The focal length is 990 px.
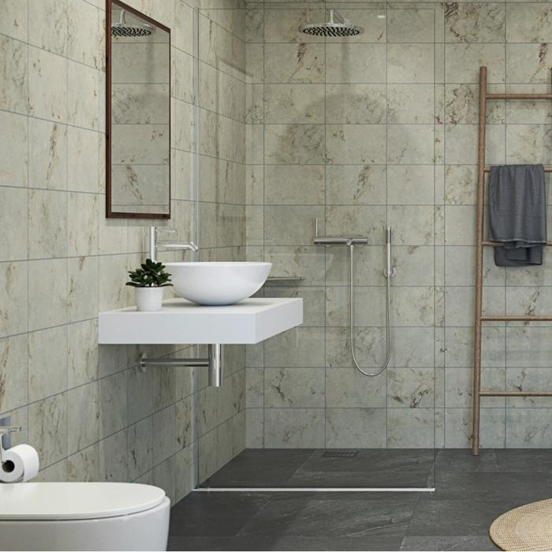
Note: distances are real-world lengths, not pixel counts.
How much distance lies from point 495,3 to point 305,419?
224 centimetres

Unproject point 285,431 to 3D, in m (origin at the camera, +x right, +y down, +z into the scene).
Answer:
(0.05, 0.75, 4.72)

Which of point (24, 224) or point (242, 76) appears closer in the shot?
point (24, 224)

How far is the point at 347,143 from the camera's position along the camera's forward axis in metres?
4.66

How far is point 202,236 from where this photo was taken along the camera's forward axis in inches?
190

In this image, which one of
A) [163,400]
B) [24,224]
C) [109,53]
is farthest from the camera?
[163,400]

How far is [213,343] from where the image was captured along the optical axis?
365 cm

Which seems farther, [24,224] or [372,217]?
[372,217]

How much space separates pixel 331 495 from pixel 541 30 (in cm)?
251

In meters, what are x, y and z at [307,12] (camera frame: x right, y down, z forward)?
(0.15, -1.25, 4.66)

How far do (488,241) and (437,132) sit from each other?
0.61 meters

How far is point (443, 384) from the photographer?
4.74 metres

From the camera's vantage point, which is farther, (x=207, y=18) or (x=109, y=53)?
(x=207, y=18)

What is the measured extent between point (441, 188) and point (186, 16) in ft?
4.83

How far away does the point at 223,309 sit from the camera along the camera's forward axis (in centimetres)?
379

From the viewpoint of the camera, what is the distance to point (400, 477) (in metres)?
4.68

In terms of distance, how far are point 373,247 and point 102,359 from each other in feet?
5.02

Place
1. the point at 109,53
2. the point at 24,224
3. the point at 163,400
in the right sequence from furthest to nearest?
the point at 163,400
the point at 109,53
the point at 24,224

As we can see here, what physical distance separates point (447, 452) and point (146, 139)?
2.09 m

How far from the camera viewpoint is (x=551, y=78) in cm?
492

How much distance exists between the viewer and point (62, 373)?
3.32 meters

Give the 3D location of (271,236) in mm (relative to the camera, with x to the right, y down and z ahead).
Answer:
(-21, -187, 4711)

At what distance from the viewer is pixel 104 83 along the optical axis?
3707 mm
